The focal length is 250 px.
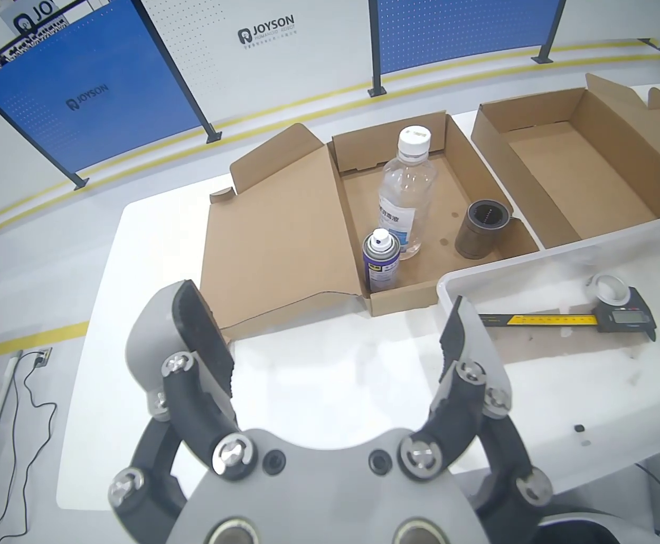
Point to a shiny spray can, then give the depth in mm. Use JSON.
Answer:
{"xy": [382, 260], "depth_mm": 290}

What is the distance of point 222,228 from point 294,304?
0.926ft

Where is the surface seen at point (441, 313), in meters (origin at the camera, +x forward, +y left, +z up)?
(0.341, -0.150, -0.056)

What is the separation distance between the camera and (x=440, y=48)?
6.612 feet

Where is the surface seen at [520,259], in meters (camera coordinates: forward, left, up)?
(0.262, -0.201, 0.013)

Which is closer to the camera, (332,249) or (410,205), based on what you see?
(410,205)

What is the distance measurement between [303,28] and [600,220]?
2300mm

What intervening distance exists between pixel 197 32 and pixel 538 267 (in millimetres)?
2505

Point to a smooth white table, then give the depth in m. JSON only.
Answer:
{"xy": [312, 375], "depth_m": 0.329}

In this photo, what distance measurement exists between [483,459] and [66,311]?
232.8 centimetres

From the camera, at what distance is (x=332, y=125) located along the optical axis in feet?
6.834

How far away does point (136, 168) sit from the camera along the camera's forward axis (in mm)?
2286

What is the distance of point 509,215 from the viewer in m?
0.316

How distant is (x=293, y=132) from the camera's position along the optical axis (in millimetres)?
449

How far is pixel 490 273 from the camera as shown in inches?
10.62

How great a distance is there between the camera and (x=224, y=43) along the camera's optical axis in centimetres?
180.1

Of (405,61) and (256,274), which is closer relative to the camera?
(256,274)

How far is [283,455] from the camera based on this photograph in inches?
2.32

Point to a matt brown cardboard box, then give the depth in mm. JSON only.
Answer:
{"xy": [291, 248], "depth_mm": 383}

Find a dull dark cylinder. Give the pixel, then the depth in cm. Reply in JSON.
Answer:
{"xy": [480, 229], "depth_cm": 31.8}

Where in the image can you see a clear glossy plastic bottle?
(406, 200)

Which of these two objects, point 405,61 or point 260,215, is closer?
point 260,215
